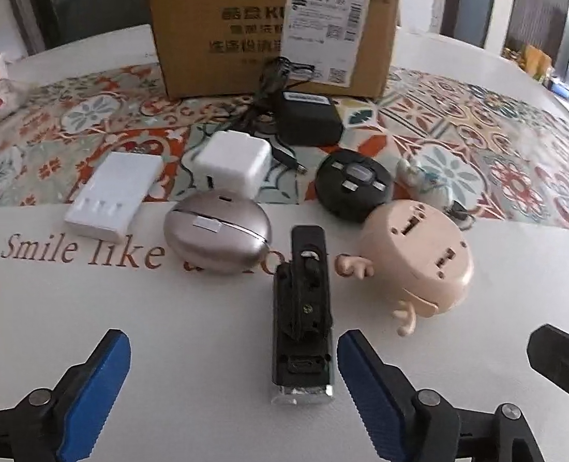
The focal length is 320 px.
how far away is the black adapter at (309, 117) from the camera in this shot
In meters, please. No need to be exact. Approximately 0.24 m.
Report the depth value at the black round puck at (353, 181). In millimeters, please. Approximately 197 mm.
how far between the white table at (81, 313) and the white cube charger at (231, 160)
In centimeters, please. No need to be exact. Around 14 cm.
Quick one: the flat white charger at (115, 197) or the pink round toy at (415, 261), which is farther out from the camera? The farther one is the flat white charger.
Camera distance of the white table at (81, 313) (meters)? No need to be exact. Looks like 0.16 m.
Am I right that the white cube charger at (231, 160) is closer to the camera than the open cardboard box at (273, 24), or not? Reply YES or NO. YES
